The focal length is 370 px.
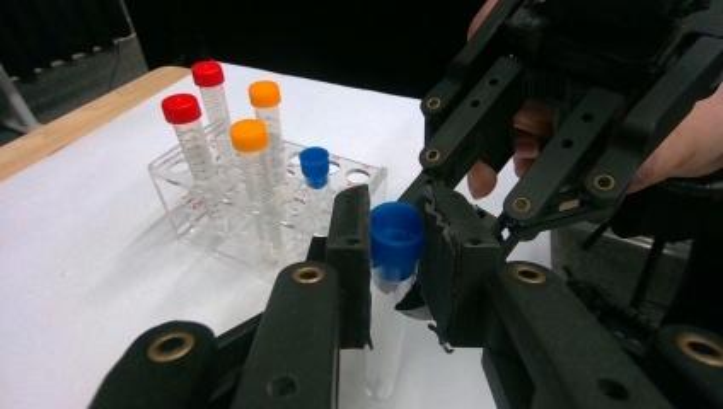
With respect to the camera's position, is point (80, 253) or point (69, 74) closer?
point (80, 253)

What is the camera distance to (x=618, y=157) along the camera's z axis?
10.6 centimetres

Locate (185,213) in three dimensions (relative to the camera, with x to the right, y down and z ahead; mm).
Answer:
(-139, 7, 290)

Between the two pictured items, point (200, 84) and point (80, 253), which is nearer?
point (200, 84)

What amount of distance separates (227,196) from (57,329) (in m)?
0.144

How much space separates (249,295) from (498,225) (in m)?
0.207

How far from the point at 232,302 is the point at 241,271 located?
27 millimetres

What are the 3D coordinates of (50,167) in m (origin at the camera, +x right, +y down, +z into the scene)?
(-0.315, -0.038, 0.371)

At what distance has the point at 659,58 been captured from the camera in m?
0.108

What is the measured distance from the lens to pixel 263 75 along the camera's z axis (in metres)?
0.545

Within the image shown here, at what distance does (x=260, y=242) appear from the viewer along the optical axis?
27.9 centimetres

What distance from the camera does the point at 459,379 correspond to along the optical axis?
231mm

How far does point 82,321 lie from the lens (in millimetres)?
250

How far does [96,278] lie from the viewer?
0.906 ft

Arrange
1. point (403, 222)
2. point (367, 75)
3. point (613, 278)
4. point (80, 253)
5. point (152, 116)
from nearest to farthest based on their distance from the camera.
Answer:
point (403, 222) → point (80, 253) → point (152, 116) → point (367, 75) → point (613, 278)

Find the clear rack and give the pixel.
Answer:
(205, 218)

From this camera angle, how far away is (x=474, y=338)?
0.261 feet

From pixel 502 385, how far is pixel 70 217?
14.92 inches
